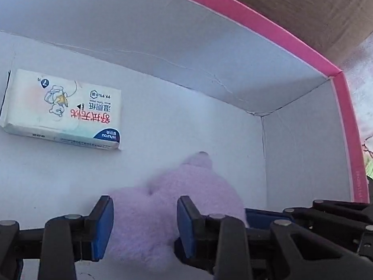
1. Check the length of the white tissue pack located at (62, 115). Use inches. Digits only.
3.2
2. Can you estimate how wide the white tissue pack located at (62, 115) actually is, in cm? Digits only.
4.3
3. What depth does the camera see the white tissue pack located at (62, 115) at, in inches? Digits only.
7.5
